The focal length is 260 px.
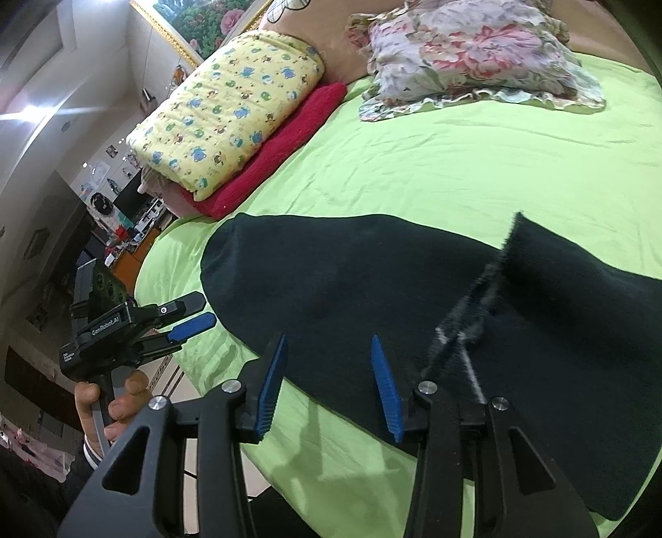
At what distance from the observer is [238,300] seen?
27.0cm

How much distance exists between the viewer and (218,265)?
0.325 m

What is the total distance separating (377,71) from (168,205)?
701 mm

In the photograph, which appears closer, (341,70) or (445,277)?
(445,277)

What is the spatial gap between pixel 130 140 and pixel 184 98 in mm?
187

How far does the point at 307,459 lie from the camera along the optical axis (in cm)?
15.5

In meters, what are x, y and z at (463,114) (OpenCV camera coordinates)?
(0.197, -0.231, 0.279)

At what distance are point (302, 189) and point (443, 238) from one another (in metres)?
0.267

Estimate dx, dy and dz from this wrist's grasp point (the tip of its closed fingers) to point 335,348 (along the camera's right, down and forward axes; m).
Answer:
(0.005, 0.022, 0.063)

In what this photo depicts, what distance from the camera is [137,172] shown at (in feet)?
6.969

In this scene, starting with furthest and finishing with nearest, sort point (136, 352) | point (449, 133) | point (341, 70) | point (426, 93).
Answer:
point (341, 70)
point (426, 93)
point (449, 133)
point (136, 352)

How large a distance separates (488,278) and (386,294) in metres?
0.093

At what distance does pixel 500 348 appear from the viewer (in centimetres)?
9.2

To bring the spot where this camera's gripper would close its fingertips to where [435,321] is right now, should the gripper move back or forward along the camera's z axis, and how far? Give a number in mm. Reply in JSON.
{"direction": "forward", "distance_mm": 32}

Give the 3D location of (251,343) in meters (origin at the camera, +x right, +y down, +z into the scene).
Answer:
(-0.075, 0.069, 0.236)

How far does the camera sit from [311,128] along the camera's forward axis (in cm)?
51.6

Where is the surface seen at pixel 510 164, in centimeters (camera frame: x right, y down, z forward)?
(19.0, -11.3, 19.8)

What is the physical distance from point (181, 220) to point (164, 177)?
12.9 centimetres

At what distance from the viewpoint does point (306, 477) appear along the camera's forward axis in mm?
145

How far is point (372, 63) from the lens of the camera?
16.54 inches

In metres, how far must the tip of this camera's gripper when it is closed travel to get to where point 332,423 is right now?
0.083

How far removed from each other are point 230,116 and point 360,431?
608 mm

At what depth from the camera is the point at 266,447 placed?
17.8 centimetres

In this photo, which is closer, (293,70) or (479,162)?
(479,162)

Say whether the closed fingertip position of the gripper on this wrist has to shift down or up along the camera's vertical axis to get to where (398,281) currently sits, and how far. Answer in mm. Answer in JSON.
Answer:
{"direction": "up", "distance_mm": 29}

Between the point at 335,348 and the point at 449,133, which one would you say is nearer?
the point at 335,348

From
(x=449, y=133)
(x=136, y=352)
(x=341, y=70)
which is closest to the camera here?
(x=136, y=352)
